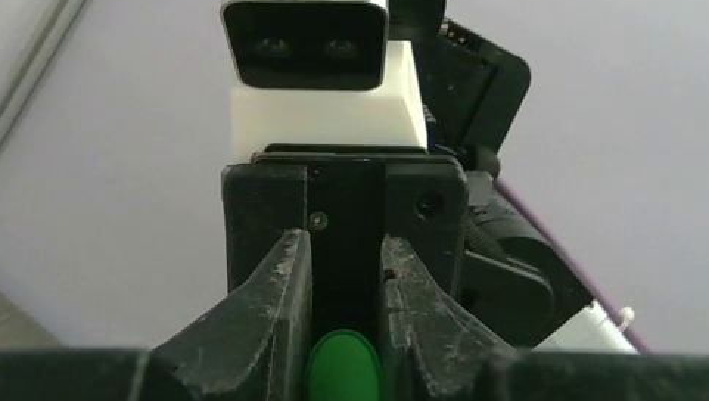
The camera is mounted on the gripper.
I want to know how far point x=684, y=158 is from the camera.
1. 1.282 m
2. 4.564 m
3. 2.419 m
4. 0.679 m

4. 0.679 m

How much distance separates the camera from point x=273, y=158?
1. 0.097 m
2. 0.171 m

2. 0.171 m

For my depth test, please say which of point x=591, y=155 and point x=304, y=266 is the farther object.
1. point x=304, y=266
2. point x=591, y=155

2. point x=591, y=155

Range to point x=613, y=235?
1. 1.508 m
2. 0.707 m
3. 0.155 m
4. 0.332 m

2. 0.707 m

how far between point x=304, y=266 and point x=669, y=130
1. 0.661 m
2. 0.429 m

1. 0.661 m

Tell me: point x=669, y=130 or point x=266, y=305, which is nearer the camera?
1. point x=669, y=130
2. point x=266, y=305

2. point x=266, y=305

